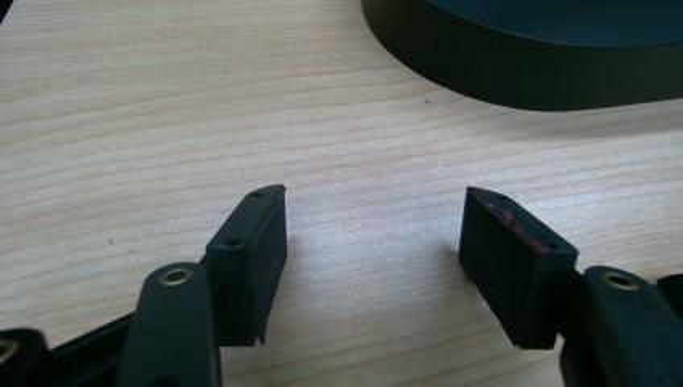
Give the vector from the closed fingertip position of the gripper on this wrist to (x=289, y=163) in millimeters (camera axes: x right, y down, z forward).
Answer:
(-28, -18, 12)

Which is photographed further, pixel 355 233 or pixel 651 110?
pixel 651 110

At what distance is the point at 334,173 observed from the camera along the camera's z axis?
0.123 m

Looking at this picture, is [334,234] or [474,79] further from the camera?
[474,79]

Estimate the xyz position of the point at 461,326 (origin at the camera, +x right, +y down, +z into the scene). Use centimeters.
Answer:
(3.4, 3.7, 9.8)

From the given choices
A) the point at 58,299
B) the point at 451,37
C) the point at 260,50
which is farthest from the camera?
the point at 260,50

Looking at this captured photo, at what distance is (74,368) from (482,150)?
0.423 ft

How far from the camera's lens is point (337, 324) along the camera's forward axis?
0.098 m

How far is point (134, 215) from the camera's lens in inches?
4.50

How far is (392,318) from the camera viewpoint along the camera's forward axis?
9.9 cm

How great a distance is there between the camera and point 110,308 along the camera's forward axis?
0.326 ft

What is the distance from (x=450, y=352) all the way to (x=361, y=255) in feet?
0.119

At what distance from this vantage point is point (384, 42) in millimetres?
156

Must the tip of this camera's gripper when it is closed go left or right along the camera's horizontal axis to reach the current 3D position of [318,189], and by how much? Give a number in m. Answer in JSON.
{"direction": "left", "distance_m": 0.018}

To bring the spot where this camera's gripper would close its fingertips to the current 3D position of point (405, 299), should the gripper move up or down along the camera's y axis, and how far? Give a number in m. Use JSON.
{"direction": "down", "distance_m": 0.023}

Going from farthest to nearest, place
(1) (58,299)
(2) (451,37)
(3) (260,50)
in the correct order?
(3) (260,50)
(2) (451,37)
(1) (58,299)

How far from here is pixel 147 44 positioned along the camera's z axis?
15.7cm

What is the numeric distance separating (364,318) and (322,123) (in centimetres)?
7.3

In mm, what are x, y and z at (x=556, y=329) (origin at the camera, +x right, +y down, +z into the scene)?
(42, 27, 69)

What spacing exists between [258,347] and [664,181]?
0.147 m

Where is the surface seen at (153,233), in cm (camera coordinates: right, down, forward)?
(-6.0, 1.2, 11.1)

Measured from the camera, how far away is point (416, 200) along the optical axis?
0.118 m

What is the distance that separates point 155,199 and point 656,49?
17.4cm

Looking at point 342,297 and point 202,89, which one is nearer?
point 342,297

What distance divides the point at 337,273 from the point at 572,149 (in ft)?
0.327

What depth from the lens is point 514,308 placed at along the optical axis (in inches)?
2.84

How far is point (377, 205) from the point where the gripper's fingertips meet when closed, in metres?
0.006
